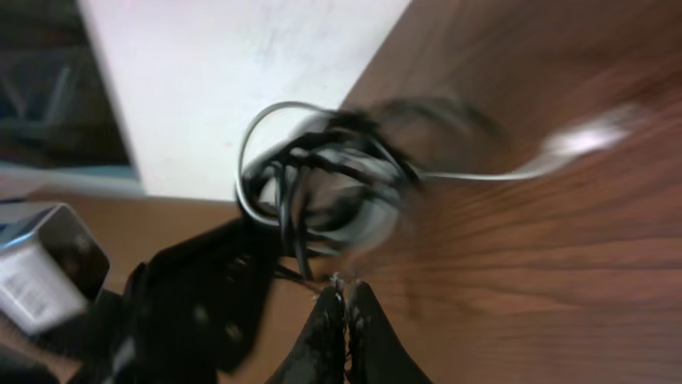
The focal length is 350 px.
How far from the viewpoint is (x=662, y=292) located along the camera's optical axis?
0.542 ft

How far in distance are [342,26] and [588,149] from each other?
33.2 centimetres

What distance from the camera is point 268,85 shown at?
0.541 metres

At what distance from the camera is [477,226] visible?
0.279 m

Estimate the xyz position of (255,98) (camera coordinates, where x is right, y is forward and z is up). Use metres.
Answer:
(-0.137, 0.573, 0.151)

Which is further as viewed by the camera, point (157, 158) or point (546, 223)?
point (157, 158)

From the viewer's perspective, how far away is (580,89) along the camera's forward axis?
0.210 m

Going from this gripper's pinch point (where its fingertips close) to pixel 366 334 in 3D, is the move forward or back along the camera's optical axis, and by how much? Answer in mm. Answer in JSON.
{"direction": "back", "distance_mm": 25}

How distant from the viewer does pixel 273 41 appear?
45.7 cm

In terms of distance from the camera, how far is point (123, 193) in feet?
3.020

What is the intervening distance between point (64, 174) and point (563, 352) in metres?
1.084

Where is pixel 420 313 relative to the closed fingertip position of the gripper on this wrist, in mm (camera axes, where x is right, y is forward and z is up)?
(81, 243, -85)

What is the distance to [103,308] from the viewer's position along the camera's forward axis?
166 mm

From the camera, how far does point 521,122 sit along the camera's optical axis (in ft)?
0.816

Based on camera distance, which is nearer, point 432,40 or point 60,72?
point 432,40

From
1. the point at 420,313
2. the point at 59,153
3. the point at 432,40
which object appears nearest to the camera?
the point at 420,313

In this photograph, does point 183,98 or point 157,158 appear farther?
point 157,158

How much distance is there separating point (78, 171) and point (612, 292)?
1093 mm

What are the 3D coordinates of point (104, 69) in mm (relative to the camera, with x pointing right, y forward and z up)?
(-342, 503, 176)

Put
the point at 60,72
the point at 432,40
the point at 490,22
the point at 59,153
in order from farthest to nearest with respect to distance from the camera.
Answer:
1. the point at 59,153
2. the point at 60,72
3. the point at 432,40
4. the point at 490,22

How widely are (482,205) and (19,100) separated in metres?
0.833

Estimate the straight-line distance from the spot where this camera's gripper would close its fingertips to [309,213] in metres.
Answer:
0.101

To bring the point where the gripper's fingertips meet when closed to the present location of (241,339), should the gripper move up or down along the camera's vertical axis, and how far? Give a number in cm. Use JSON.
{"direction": "down", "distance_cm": 4.4}

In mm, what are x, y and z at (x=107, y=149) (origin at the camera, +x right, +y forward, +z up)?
(-562, 837, 98)

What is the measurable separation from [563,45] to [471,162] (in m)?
0.105

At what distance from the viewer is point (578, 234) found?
204 mm

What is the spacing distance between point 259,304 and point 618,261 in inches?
7.66
